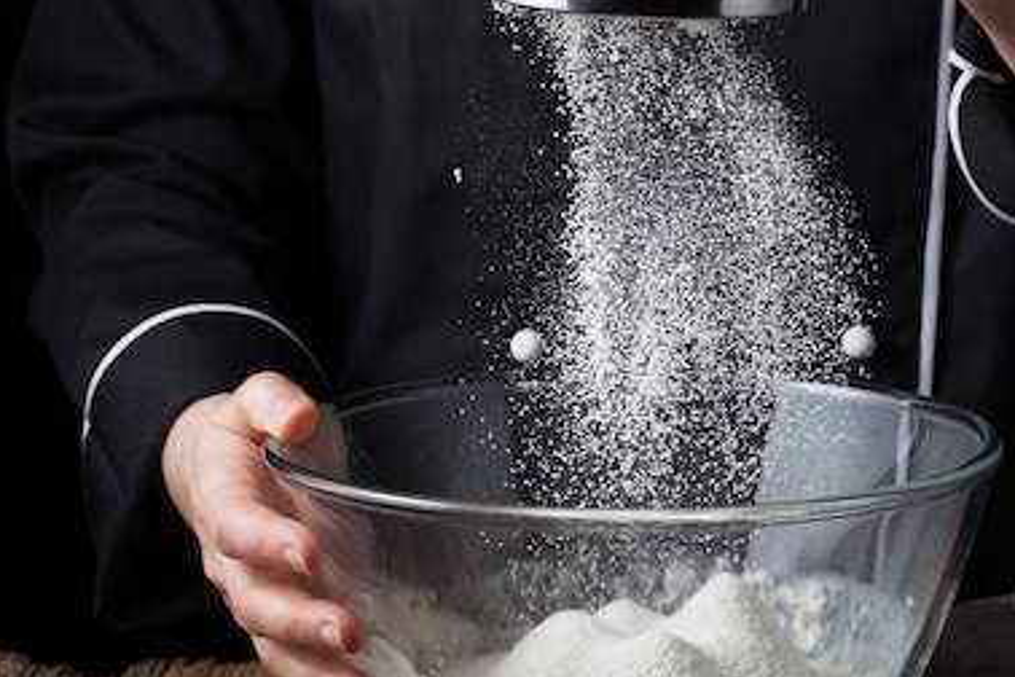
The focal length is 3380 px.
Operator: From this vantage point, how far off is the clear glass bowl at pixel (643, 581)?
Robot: That's 120.5 cm.
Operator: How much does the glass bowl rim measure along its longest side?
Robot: I'd say 24.6 cm.
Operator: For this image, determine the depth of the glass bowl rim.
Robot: 109.7 cm from the camera.
